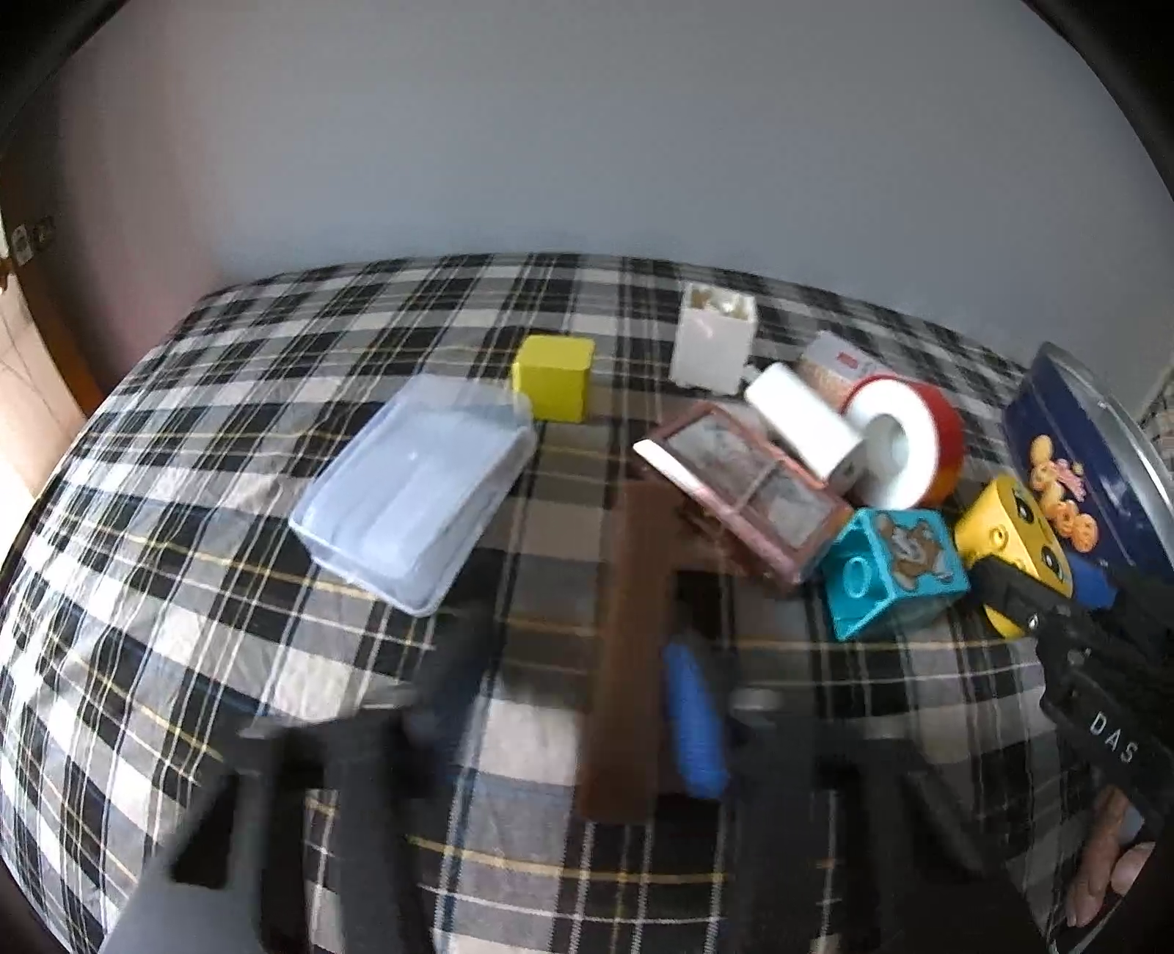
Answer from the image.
Q: Moving the teal block seen at (890, 568) only sideways to close the gap with the yellow cube seen at (552, 365), does it go left or right?
A: left
Q: If you stood where the camera is, facing the same way, which way, left or right, would you turn your head to look straight at the plaid cloth seen at (202, 627)?
A: left
Q: If a robot misplaced the yellow cube seen at (552, 365) onto the teal block seen at (890, 568)'s location, which direction in the image fixes it, right or left?
A: left
Q: If this photo were flipped top to bottom, which half would the part of the plaid cloth seen at (202, 627) appear in, left or right?
A: left
Q: After rotating the image 180 degrees, would the teal block seen at (890, 568) be shown lower than the yellow cube seen at (552, 365)?
A: no
